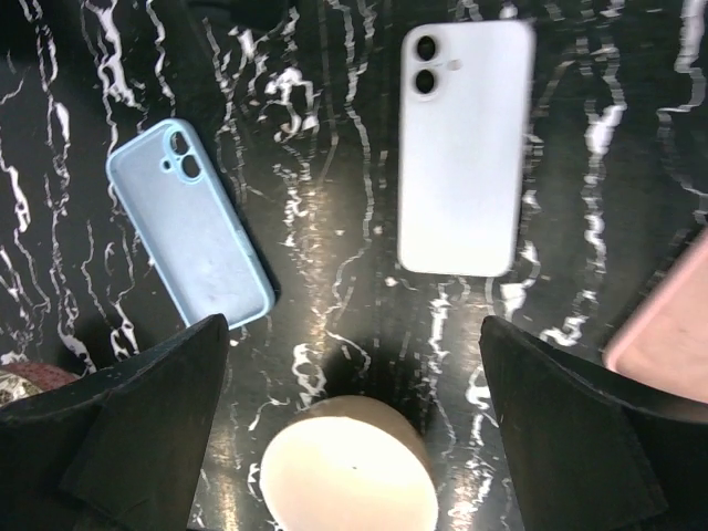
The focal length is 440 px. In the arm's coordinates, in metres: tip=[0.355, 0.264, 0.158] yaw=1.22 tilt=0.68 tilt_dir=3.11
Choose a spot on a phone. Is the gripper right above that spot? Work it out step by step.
Phone: at (466, 82)
Going straight down, the gripper lands at: (409, 251)
Gap right in the picture ≈ 0.033 m
Gap up in the picture ≈ 0.100 m
Picture right, in the arm's axes = (cos(yaw), sin(yaw)) = (cos(1.22), sin(1.22)) = (0.344, 0.939)
Picture up, in the arm's axes = (-sin(yaw), cos(yaw)) = (-0.939, 0.344)
Move = gap right * picture right + gap up * picture up = 0.033 * (0.344, 0.939) + 0.100 * (-0.939, 0.344) = (-0.083, 0.065) m
New position = tip + move = (0.355, 0.264) + (-0.083, 0.065) = (0.272, 0.329) m
Length of the move = sqrt((-0.083)^2 + 0.065^2) = 0.105 m
Lined up (within 0.02 m)? 0.105 >= 0.02, so no
